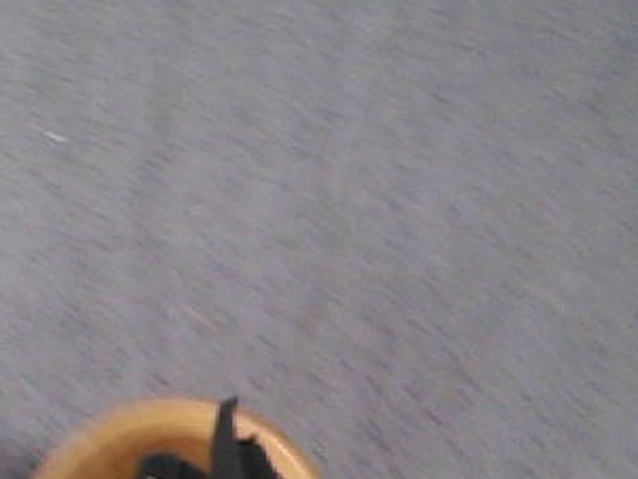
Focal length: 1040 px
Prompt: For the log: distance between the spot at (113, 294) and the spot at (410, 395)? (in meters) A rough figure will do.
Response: 0.14m

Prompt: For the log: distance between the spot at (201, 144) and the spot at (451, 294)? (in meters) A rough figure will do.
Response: 0.15m

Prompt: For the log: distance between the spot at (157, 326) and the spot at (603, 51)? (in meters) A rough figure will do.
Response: 0.28m

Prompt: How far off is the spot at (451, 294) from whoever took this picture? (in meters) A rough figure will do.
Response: 0.48m

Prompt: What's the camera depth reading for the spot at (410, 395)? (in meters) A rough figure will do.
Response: 0.44m

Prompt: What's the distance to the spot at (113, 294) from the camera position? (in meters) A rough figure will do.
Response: 0.47m

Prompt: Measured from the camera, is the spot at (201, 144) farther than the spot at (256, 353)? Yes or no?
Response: Yes

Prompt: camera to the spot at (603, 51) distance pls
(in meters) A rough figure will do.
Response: 0.57m

